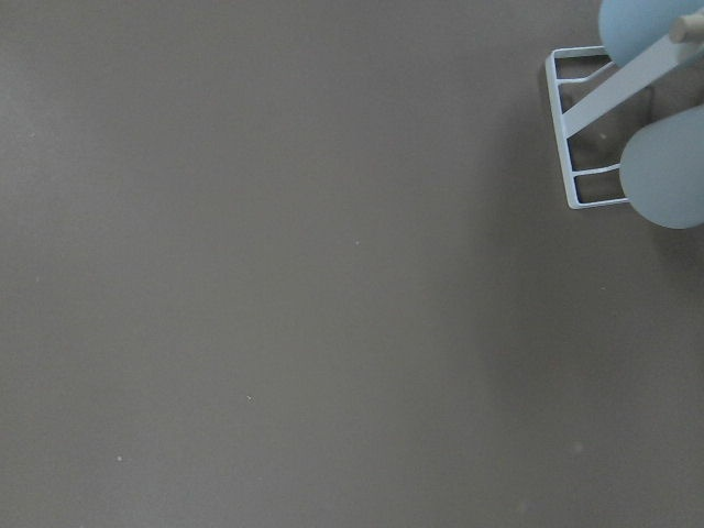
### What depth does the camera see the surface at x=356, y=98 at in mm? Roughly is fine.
394 millimeters

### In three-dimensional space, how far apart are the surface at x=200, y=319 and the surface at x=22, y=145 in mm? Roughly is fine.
191 millimeters

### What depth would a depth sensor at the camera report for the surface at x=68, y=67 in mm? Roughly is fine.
393 millimeters

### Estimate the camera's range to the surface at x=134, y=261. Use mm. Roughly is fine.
390 millimeters

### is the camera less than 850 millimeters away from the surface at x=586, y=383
yes

